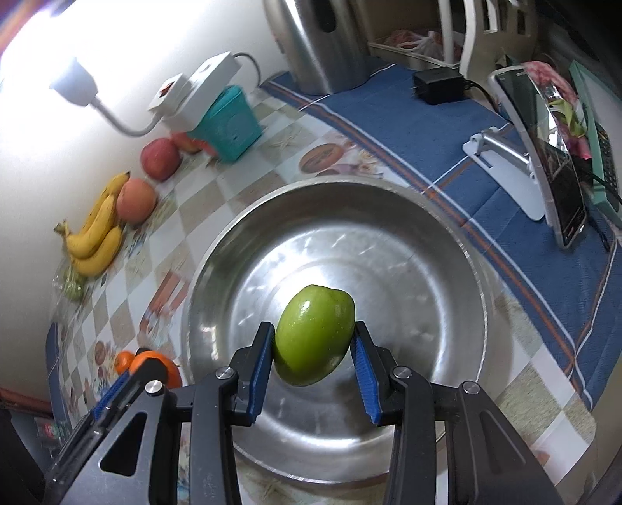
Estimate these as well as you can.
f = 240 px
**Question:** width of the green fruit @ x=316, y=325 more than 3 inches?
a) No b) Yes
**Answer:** a

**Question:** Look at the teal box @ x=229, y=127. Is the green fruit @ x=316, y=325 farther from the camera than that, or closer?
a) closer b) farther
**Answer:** a

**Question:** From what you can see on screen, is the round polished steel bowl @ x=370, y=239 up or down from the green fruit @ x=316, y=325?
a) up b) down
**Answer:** a

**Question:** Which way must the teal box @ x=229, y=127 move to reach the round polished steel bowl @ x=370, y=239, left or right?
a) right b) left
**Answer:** a

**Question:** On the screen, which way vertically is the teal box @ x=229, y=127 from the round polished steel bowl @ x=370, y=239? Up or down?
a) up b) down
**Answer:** a

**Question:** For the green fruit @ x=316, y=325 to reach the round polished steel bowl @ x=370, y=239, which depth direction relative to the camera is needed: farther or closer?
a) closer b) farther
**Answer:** b

